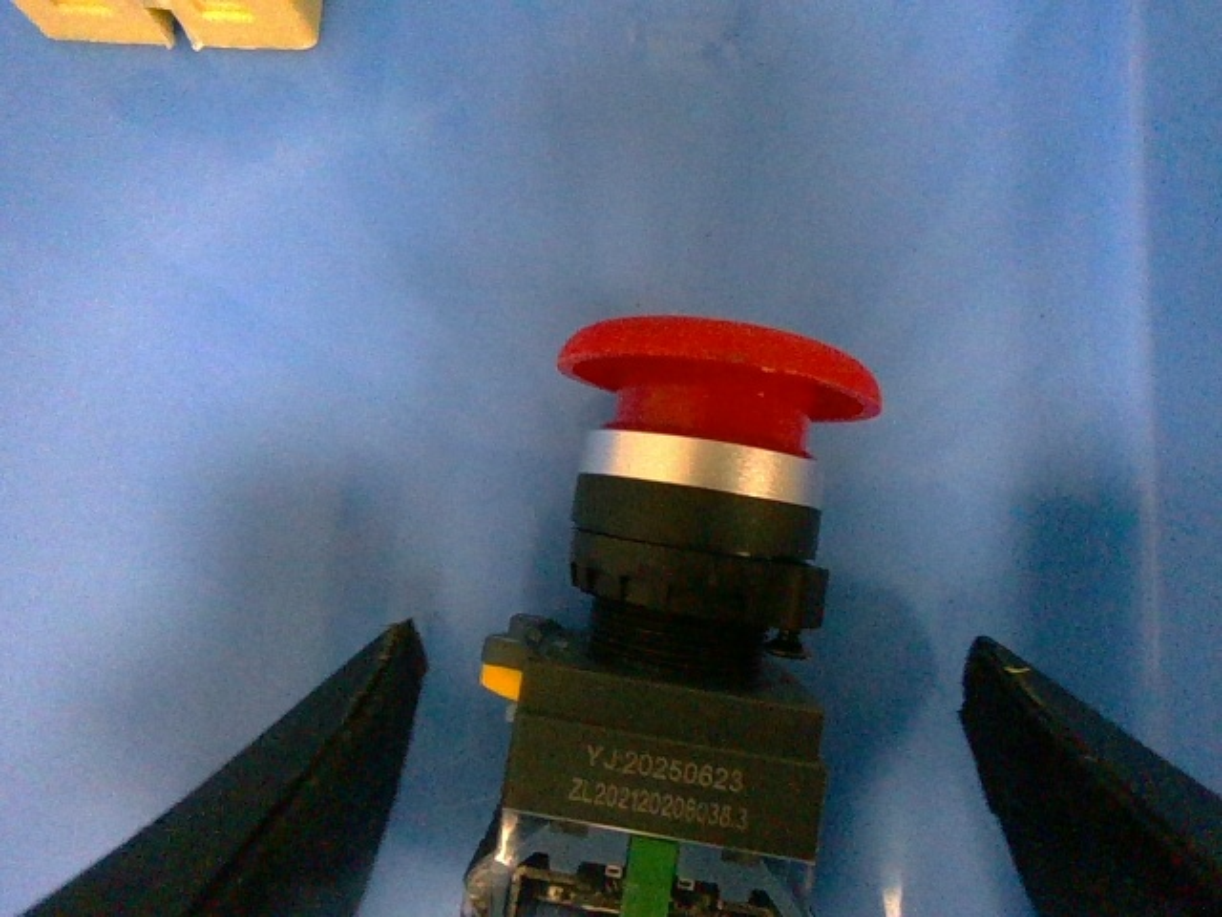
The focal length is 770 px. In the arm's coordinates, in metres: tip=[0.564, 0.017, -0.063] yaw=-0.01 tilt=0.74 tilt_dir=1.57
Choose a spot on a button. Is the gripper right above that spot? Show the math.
Button: pixel (678, 575)
Spot straight below the gripper: (677, 630)
Error right in the image ~ -0.002 m
Error up in the image ~ 0.005 m
Image right, in the arm's axes = (cos(yaw), sin(yaw)) = (cos(-0.01), sin(-0.01)) = (1.000, -0.010)
Image up, in the arm's axes = (-sin(yaw), cos(yaw)) = (0.010, 1.000)
Move = error right * image right + error up * image up = -0.002 * (1.000, -0.010) + 0.005 * (0.010, 1.000) = (-0.002, 0.005) m
New position = tip + move = (0.564, 0.017) + (-0.002, 0.005) = (0.562, 0.022) m
Distance to move = sqrt((-0.002)**2 + 0.005**2) = 0.005 m
Lined up (within 0.02 m)? 0.005 < 0.02, so yes
